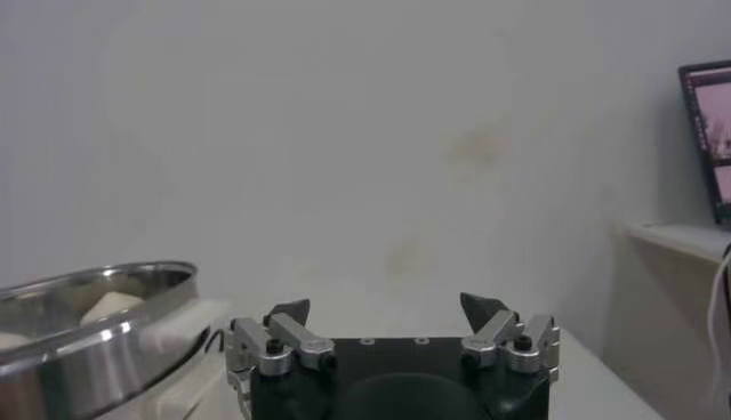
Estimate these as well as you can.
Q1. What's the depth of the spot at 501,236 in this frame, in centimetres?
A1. 68.2 centimetres

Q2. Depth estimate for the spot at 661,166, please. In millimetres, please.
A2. 666 millimetres

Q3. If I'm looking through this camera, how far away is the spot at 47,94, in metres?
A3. 0.659 metres

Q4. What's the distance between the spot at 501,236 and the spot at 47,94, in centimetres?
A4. 85.0 centimetres

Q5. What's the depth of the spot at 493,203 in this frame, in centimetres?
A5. 67.5 centimetres

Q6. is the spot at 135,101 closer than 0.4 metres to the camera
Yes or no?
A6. No

